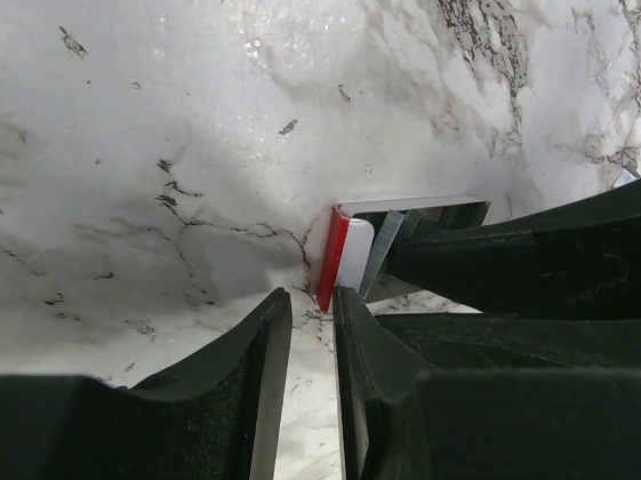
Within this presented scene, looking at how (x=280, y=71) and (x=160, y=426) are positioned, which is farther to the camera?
(x=280, y=71)

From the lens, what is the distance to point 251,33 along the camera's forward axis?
0.364 ft

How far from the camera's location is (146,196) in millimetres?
118

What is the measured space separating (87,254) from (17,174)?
26 mm

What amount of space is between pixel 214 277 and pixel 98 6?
78 mm

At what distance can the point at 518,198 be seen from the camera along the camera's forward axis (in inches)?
8.00

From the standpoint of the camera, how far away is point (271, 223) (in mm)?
142

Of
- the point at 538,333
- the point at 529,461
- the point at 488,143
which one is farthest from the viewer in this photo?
the point at 488,143

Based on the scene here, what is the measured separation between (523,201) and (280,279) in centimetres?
12.5

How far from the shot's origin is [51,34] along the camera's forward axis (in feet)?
0.302

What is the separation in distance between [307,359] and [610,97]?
7.17 inches

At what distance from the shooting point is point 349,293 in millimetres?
135

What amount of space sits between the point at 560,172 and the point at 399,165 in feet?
0.339

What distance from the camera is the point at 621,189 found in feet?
0.445

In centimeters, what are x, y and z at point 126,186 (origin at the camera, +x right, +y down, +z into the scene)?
(-4.9, -1.3, 11.4)

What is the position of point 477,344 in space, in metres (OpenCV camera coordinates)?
(0.043, 0.029, 0.121)

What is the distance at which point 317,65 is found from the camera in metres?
0.124

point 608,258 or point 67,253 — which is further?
point 608,258

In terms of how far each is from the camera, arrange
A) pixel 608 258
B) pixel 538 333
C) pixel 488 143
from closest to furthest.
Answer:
pixel 538 333 → pixel 608 258 → pixel 488 143

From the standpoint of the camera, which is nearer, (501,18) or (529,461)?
(529,461)

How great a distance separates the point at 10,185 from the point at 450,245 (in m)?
0.126

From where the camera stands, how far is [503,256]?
147 millimetres

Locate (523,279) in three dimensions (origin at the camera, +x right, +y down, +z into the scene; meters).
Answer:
(0.070, 0.014, 0.151)
